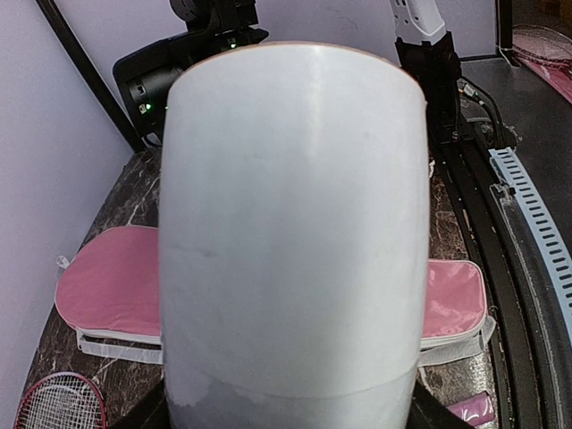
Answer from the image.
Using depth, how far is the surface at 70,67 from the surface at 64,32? Straight line: 4.0 inches.
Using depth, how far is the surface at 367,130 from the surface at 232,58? Straight line: 0.9 inches.
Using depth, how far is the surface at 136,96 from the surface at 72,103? Straight line: 25.0 inches.
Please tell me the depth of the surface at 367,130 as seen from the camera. About 1.7 inches.
